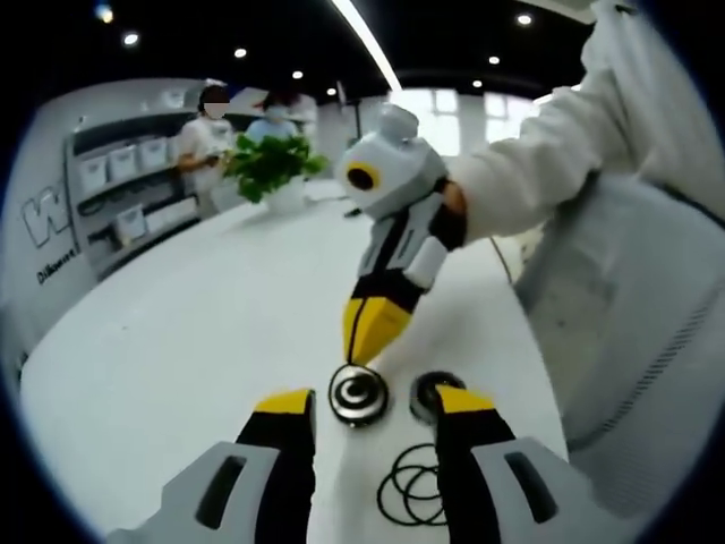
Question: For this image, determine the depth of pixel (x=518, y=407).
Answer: around 5.6 inches

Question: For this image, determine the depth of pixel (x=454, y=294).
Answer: around 11.4 inches

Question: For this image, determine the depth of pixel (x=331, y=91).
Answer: around 157.3 inches

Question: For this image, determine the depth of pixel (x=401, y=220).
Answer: around 7.7 inches

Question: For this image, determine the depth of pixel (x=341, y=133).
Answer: around 173.8 inches

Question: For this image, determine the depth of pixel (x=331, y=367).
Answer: around 8.0 inches

